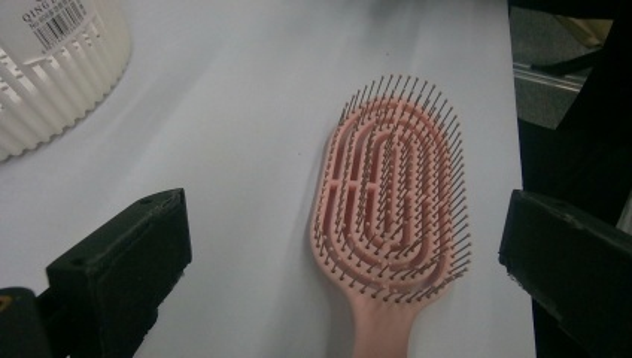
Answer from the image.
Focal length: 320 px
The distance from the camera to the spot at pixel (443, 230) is 152 mm.
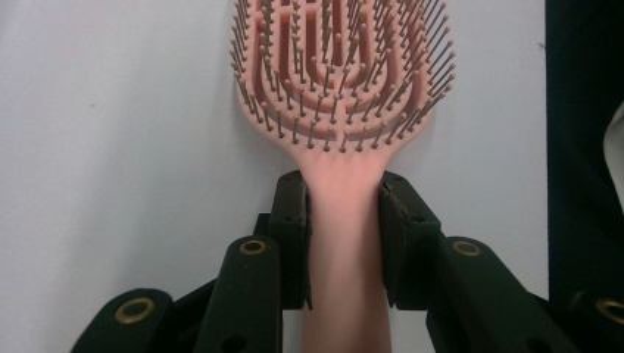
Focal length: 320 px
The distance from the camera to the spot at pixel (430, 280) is 75 mm.
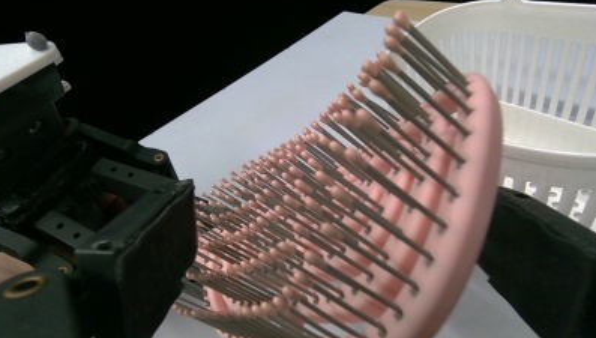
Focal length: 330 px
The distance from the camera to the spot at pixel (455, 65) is 236 mm.
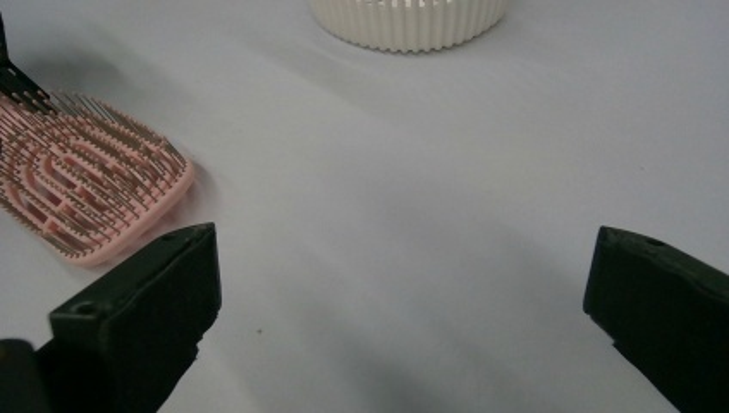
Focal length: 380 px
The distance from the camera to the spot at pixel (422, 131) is 201 mm.
